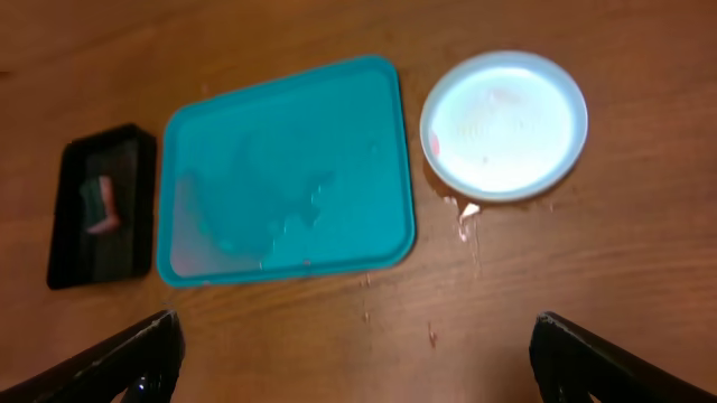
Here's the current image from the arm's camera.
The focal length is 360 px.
Input: Is the blue-mint plate near (287, 206) inside 28 cm of the manipulator's finger tips? Yes or no?
Output: no
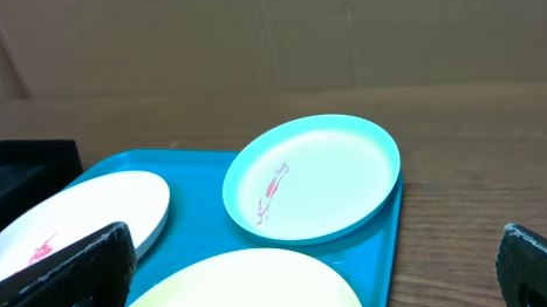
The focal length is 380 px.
Input: Is the white plate near (123, 196) inside 60 cm of the manipulator's finger tips? Yes or no?
Output: yes
